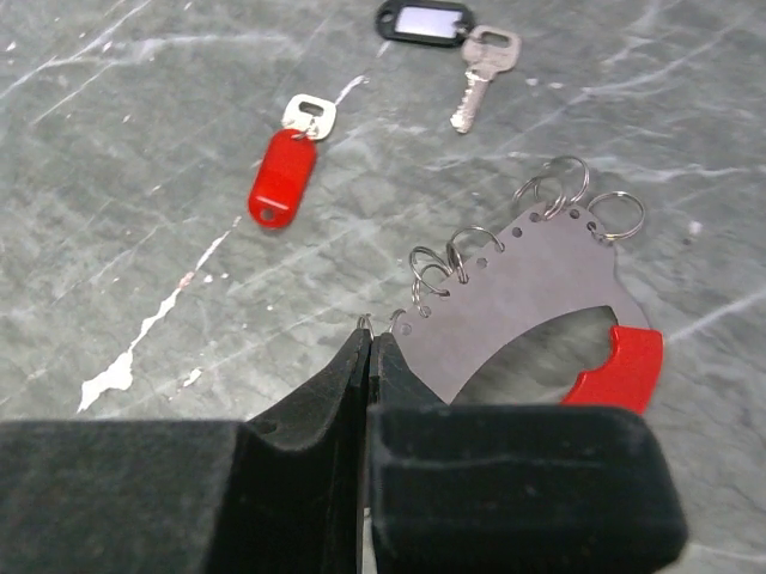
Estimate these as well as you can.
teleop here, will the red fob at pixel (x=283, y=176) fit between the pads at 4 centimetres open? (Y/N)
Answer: Y.
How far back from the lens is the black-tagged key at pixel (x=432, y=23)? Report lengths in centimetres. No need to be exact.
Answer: It's roughly 22 centimetres from the lens.
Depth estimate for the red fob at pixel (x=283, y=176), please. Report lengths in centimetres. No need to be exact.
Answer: 22 centimetres or so.
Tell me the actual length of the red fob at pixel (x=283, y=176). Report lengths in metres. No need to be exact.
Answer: Estimated 0.05 metres.
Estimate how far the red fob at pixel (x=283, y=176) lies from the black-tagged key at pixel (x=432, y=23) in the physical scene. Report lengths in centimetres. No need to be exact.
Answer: It's about 10 centimetres.
